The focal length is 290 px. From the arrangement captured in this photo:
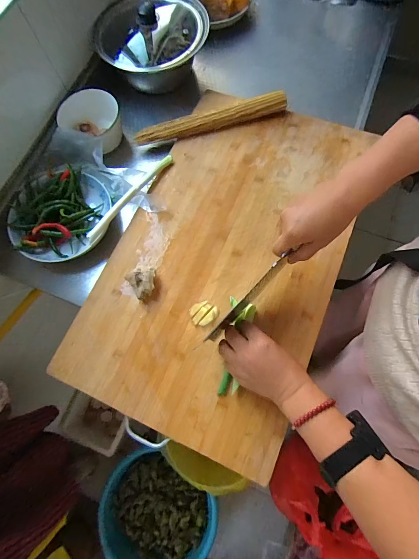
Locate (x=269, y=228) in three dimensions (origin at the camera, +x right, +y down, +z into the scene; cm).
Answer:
(10.9, -9.3, 52.3)

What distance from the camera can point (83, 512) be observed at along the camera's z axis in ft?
3.50

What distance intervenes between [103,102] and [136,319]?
466 mm

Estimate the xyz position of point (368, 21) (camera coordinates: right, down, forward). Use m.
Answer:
(0.373, -0.604, 0.674)

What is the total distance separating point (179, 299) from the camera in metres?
0.50

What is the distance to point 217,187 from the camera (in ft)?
1.85

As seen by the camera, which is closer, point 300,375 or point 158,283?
point 300,375

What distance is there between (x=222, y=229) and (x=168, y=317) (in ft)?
0.62

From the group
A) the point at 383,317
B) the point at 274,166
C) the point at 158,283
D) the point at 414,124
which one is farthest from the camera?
the point at 274,166

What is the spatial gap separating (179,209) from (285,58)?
0.48 metres

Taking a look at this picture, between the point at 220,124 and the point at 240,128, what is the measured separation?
0.144 ft

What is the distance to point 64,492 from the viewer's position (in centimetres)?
66.5

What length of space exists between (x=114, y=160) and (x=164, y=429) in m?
0.54

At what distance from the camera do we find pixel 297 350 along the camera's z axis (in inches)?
18.06

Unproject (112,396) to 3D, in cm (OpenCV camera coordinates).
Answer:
(-15.5, 18.5, 45.8)

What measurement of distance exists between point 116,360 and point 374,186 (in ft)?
1.44

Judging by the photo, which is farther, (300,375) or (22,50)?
(22,50)

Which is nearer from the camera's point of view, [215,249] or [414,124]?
[414,124]

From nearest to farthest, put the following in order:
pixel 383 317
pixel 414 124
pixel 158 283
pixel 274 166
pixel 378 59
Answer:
pixel 414 124 < pixel 383 317 < pixel 158 283 < pixel 274 166 < pixel 378 59

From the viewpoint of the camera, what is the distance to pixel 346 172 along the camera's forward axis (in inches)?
12.84

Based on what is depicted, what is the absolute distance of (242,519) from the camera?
1.09 m

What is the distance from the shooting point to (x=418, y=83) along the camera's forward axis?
138.6 centimetres

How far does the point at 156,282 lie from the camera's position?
504mm
